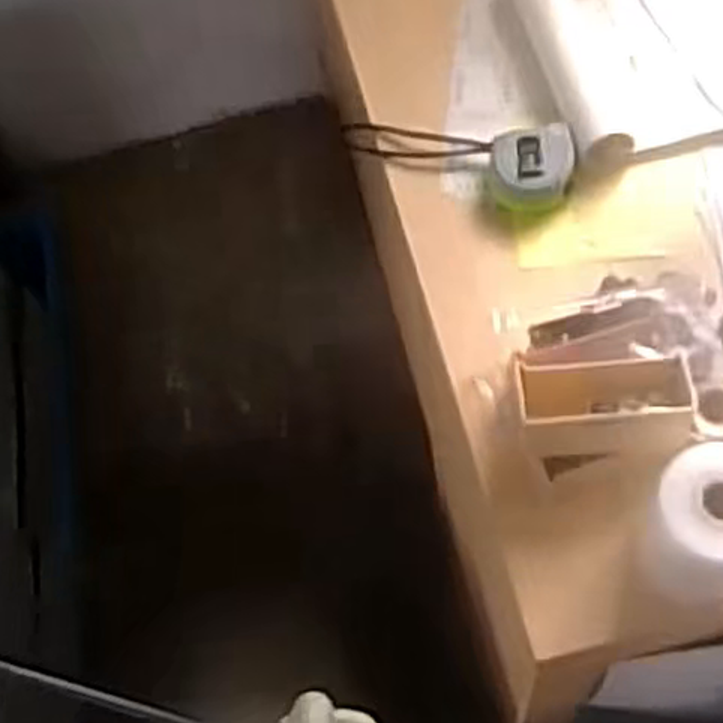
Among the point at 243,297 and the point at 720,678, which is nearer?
the point at 720,678

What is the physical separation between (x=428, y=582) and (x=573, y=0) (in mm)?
969

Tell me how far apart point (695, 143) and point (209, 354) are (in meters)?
0.927

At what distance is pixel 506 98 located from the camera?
85.0 centimetres

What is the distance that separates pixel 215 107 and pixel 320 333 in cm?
39.9

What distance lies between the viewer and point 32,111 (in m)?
1.642

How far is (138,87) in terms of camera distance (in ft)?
5.350

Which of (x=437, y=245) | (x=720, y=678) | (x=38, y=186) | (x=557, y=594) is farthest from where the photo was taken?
(x=38, y=186)

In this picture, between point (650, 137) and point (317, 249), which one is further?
point (317, 249)

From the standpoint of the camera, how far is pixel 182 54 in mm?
1594

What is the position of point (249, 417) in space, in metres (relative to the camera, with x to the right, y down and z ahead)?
(-0.172, 0.089, 1.568)

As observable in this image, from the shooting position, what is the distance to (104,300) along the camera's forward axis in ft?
4.942

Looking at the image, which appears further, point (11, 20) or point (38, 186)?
point (38, 186)

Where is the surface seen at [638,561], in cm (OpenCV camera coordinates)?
(18.5, 13.4, 66.9)

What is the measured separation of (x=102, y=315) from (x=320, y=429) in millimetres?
369

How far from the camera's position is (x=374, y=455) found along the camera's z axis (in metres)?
1.602

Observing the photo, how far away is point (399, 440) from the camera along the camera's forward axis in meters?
1.606

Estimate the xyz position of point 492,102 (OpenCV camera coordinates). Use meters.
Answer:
(0.107, -0.209, 0.853)

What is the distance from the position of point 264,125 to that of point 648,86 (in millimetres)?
876

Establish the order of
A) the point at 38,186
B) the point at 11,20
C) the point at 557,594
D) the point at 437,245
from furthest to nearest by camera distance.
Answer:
the point at 38,186 > the point at 11,20 > the point at 437,245 > the point at 557,594

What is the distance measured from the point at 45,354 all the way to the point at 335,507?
500 millimetres

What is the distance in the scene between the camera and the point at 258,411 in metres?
1.575

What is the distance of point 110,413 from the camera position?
148.4 centimetres
